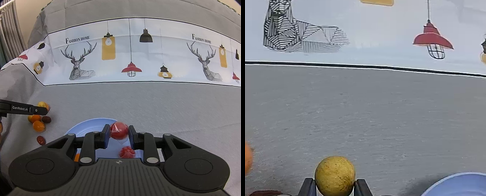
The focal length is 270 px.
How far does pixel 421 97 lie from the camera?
364mm

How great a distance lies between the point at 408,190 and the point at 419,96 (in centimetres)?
14.4

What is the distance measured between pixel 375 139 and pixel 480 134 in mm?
155

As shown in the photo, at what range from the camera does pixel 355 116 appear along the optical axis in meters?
0.31

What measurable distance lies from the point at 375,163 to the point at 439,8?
0.33 metres

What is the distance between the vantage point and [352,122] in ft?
1.00

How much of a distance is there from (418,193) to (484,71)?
0.29m

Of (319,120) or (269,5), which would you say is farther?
(269,5)

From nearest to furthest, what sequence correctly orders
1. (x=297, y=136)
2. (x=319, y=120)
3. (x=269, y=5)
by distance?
(x=297, y=136) < (x=319, y=120) < (x=269, y=5)

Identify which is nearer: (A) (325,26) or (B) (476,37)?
(A) (325,26)

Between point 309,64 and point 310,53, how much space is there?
2.2 cm

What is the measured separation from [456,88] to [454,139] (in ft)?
0.33

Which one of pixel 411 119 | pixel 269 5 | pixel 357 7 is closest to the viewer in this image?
pixel 411 119

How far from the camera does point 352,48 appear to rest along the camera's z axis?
39.4 centimetres

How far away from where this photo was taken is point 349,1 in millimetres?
414

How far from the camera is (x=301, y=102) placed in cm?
30.6

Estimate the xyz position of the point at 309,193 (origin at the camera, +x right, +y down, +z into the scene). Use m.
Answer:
(-0.026, 0.044, 0.118)

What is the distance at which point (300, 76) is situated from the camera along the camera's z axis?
1.090ft

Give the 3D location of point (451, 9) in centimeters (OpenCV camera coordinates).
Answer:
(16.4, -16.7, 47.0)

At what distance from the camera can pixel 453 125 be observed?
1.122ft

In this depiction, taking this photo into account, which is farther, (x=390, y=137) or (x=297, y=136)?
(x=390, y=137)

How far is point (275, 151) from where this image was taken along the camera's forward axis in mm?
254

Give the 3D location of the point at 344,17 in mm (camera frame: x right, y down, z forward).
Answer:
(-32, -128, 412)
